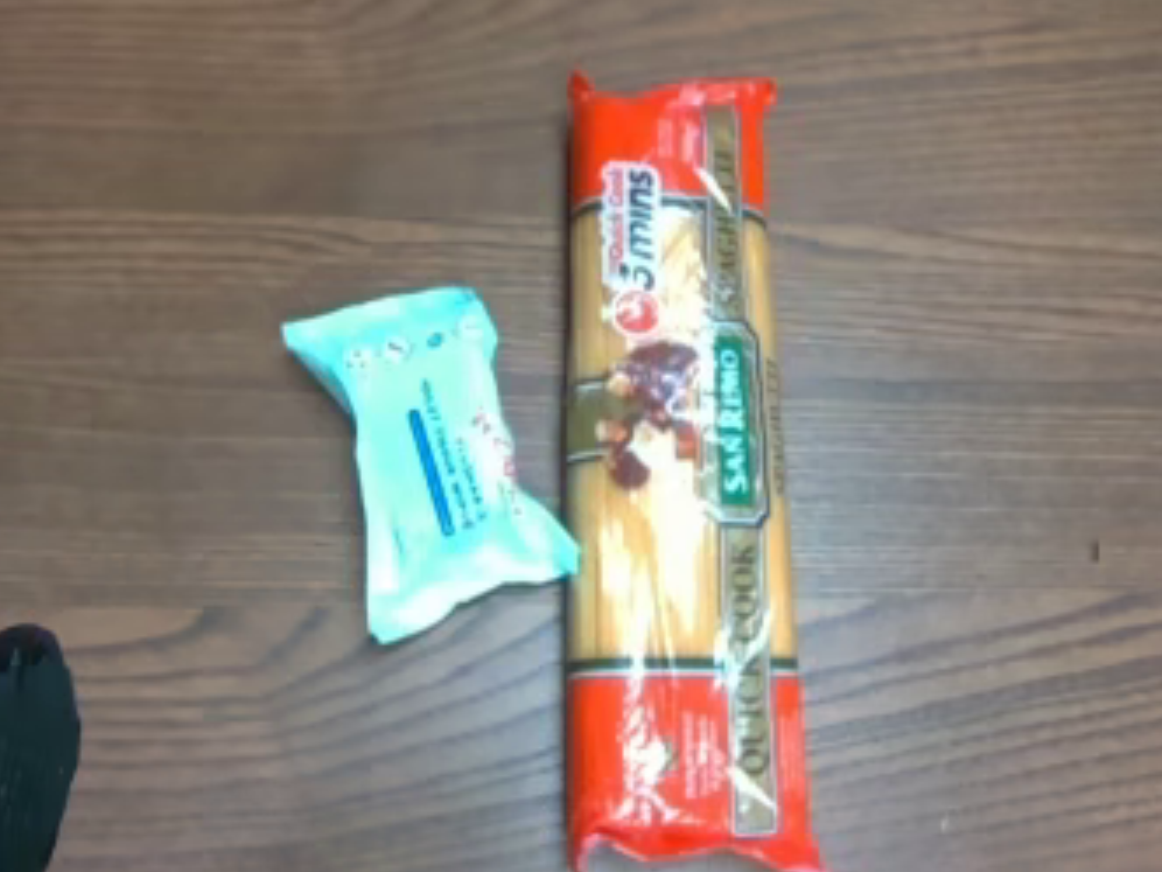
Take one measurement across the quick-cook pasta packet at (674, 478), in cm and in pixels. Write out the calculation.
Actual size ≈ 8.1 cm
Edges: (569, 479), (782, 477)
Size in the image = √((782 − 569)² + (479 − 477)²) = 213 px
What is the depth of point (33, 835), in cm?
9.0
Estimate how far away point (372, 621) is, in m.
0.40
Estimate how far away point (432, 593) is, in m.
0.40
